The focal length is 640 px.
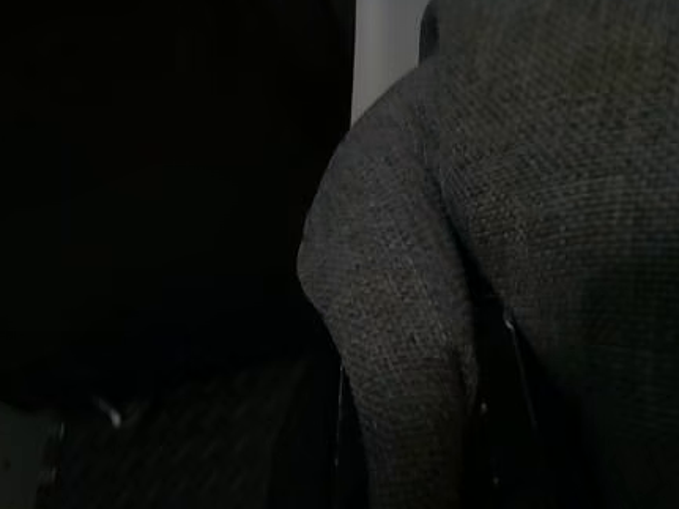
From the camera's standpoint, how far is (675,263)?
57 mm

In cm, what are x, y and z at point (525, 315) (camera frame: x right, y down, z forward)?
(2.1, 0.7, 7.2)

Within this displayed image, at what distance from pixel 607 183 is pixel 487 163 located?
0.046 feet

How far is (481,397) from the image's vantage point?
7.0 centimetres

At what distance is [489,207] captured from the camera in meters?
0.07

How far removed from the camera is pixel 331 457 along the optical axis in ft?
0.22

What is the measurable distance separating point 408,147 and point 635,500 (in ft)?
0.16

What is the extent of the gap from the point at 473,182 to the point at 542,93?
1.2 centimetres

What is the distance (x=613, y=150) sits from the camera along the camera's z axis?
5.9 centimetres

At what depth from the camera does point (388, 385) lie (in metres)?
0.07

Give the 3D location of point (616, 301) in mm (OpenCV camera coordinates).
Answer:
(27, 5, 62)

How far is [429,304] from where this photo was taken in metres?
0.07

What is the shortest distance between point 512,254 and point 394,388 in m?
0.02

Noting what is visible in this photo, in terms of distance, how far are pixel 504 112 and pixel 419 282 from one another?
0.82 inches

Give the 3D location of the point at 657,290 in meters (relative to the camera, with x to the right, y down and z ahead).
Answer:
(0.030, 0.003, 0.059)

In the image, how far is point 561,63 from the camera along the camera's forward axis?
0.210 ft

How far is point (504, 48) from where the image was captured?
0.07m
